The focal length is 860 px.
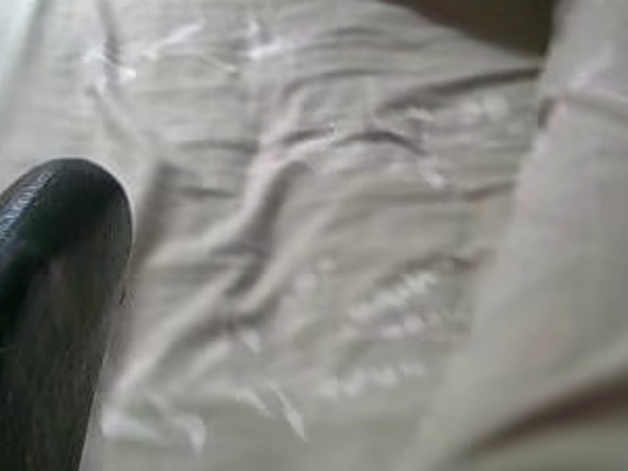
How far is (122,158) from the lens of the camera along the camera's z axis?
27.25 inches

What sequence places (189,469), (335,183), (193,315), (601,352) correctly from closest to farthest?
(601,352)
(189,469)
(193,315)
(335,183)

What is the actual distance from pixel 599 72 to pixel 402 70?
0.725 ft

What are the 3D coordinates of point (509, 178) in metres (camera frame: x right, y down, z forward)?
(0.151, -0.043, 0.653)

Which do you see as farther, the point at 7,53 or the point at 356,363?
the point at 7,53

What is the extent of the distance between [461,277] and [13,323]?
0.525 m

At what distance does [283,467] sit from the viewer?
480mm

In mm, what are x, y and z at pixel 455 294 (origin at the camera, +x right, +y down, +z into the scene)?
(95, 39, 571)

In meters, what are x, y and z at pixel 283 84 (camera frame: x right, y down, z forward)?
(-0.026, -0.134, 0.758)

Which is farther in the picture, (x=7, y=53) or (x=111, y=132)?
(x=7, y=53)

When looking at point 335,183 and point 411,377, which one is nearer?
point 411,377

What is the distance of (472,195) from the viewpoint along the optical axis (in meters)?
0.643

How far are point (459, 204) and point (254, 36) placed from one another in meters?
0.295

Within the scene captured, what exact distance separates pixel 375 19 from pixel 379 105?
133mm

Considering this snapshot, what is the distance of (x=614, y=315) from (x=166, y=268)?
315 millimetres

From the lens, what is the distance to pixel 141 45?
81.7 cm

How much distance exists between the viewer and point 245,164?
2.244ft

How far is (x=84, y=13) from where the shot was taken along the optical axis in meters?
0.862

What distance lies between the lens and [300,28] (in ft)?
2.693

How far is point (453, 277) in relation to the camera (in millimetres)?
581

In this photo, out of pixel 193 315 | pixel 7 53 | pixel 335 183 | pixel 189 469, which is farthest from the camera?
pixel 7 53

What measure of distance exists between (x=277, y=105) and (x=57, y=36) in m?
0.255

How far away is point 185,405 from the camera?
51.5 cm
